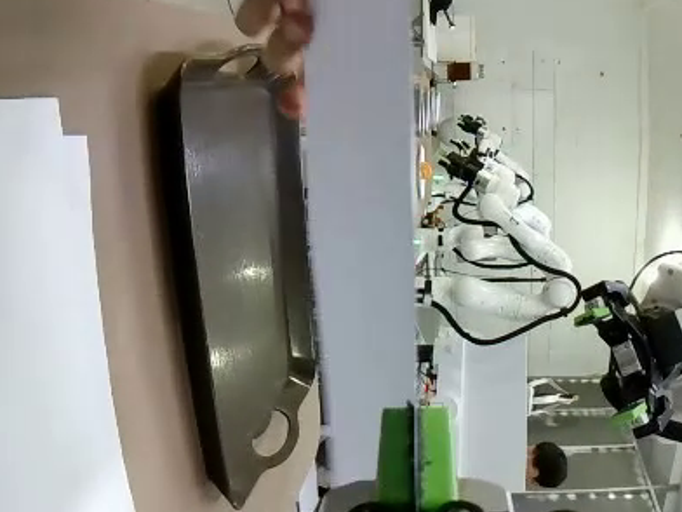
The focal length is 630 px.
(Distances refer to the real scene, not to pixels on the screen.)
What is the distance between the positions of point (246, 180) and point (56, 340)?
315 mm

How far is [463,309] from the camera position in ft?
7.525

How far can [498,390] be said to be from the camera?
7.426ft

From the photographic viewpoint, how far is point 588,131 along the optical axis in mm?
4766

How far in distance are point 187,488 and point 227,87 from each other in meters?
0.357

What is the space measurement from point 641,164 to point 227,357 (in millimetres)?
4977

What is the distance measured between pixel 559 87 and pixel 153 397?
486.9 cm

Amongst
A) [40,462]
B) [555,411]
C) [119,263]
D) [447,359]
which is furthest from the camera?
[555,411]

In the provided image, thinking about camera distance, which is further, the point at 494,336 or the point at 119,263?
the point at 494,336

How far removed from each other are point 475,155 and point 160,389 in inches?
82.50

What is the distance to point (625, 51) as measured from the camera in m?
4.505

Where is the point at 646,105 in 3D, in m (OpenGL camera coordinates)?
(2.469, 1.225, -4.594)

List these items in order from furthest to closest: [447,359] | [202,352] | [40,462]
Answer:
[447,359], [202,352], [40,462]

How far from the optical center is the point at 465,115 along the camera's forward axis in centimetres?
487.7

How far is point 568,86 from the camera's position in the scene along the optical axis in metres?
4.684

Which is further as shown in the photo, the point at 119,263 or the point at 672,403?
the point at 672,403

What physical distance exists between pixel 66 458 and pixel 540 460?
2.895 m

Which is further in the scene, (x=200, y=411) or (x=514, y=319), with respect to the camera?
(x=514, y=319)

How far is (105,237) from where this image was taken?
0.391m

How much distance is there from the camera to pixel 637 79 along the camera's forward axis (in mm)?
4557

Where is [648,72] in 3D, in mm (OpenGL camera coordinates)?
(2441, 1472, -4467)

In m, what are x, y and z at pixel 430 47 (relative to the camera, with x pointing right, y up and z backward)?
(0.452, 1.069, -3.092)

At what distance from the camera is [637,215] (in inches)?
191.45
